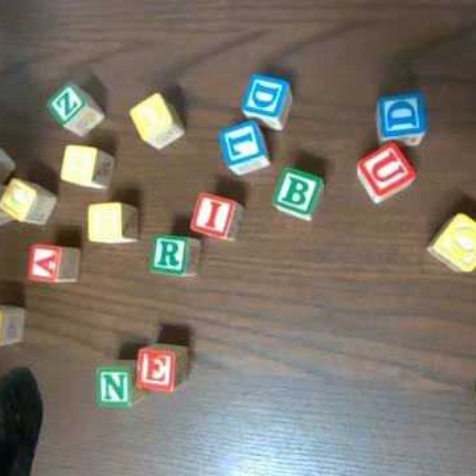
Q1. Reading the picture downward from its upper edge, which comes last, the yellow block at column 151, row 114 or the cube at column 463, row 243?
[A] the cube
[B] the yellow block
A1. A

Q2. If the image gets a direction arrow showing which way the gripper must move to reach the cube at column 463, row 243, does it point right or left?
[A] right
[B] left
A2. A

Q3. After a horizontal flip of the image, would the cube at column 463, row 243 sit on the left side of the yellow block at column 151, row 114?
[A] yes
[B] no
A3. A

